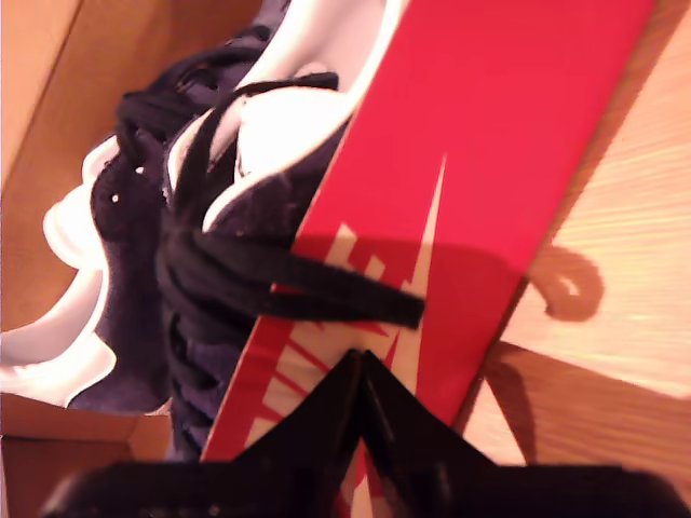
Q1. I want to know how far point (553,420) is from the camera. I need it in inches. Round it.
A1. Its depth is about 6 inches.

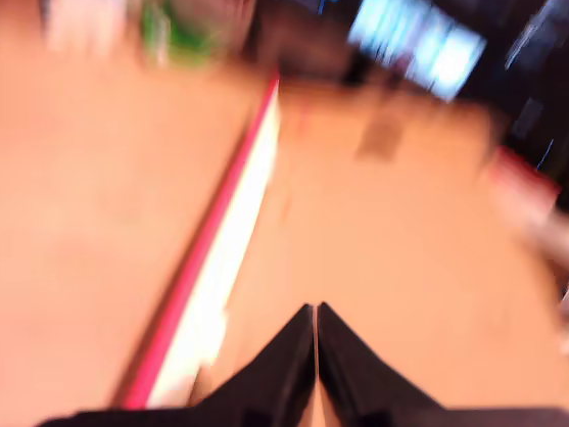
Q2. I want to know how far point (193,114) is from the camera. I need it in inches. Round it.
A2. Its depth is about 19 inches.

